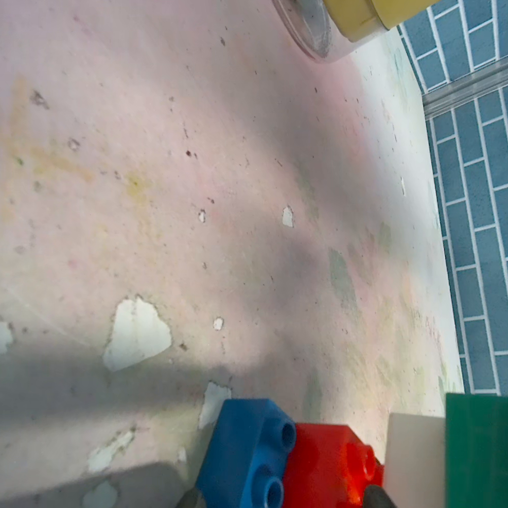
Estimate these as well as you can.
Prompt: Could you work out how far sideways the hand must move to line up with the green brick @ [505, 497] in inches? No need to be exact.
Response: Roughly 2 inches right.

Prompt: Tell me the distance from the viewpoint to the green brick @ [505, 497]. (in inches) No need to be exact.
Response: I'd say 3 inches.

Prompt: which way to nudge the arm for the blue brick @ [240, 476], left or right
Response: Left, that's it.

